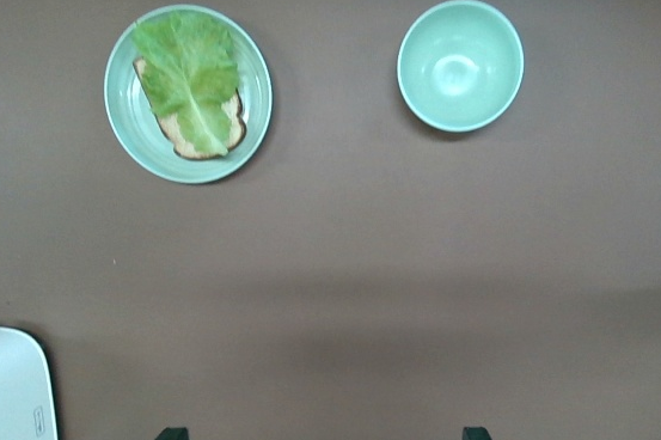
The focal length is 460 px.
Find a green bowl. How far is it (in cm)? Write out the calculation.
Location: (460, 56)
Edge pixels: (460, 0), (460, 130)
Span in pixels = 130 - 0 = 130 px
Real span: about 13.8 cm
Distance from the camera = focal length * real span / span in pixels = 460 * 13.8 / 130 = 48.8 cm
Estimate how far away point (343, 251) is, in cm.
58.7
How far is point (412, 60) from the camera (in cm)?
52.5
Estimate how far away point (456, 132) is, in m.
0.56
